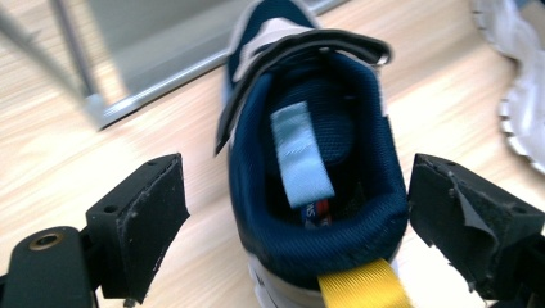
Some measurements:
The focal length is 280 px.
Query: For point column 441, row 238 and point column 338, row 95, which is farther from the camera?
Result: point column 338, row 95
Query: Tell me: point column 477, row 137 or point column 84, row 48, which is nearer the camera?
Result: point column 477, row 137
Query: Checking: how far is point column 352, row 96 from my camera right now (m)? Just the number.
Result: 0.123
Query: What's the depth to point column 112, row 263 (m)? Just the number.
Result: 0.064
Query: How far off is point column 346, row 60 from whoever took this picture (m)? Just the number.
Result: 0.113
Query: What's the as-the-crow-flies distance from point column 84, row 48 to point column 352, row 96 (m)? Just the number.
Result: 0.263
